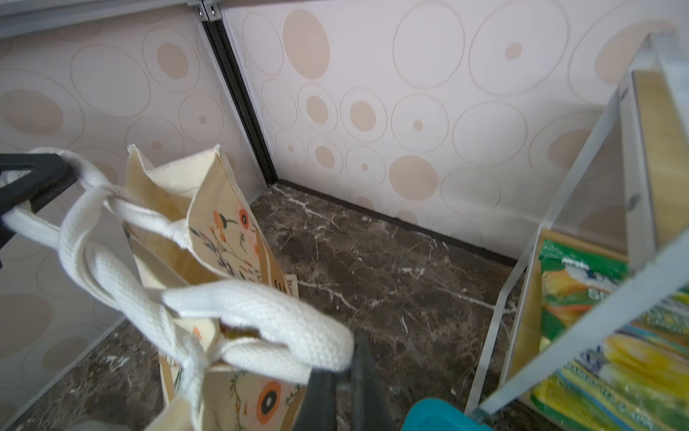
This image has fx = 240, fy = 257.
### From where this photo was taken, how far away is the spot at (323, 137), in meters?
0.566 m

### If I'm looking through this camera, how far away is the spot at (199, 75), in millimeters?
524 mm

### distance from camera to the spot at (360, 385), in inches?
2.7 in

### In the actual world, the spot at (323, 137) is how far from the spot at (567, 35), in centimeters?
42.2 cm

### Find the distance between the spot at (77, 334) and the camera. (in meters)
0.459 m

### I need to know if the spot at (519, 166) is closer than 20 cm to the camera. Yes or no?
No

